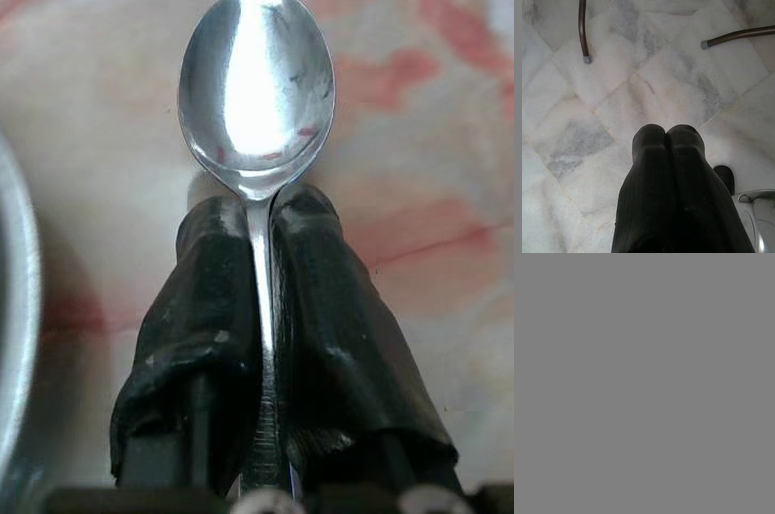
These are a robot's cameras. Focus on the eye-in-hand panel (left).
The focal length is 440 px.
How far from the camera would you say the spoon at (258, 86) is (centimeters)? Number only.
11.3

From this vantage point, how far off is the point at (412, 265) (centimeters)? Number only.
12.2

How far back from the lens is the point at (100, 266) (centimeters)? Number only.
11.6

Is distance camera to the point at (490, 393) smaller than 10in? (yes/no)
Yes

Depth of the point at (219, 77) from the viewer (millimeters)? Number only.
115

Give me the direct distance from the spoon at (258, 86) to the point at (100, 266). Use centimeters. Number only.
6.4

